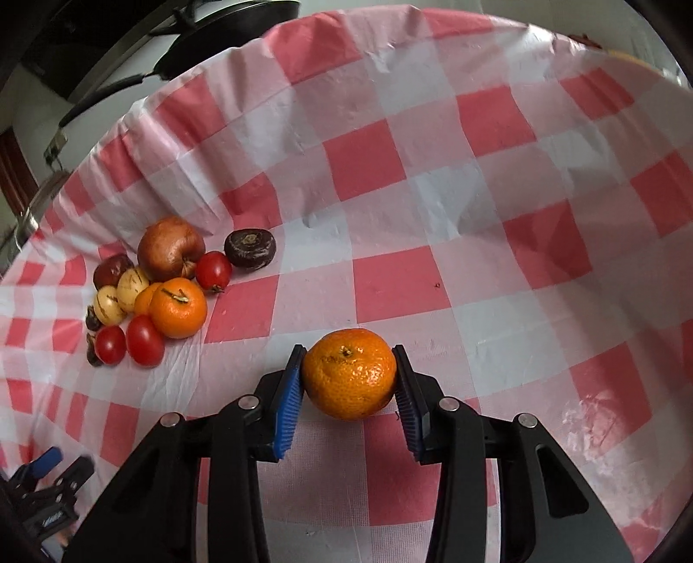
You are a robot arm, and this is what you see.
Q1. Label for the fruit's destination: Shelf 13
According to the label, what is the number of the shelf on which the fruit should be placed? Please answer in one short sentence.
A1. The fruit should be placed on shelf 13.

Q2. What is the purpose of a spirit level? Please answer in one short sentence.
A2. A spirit level is used to check whether a surface is horizontal or vertical.

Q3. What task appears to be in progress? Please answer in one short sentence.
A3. The gripper appears to be grasping an orange citrus fruit.

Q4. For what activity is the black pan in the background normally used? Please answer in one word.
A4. Cooking.

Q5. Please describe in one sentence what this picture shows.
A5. A two-fingered gripper is positioned around an orange citrus fruit on a red-and-white checked cloth, with a cluster of small produce to the left and a black pan in the background.

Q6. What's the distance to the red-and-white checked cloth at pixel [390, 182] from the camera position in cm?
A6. 19 centimeters

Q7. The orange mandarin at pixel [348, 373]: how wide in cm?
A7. 4 centimeters

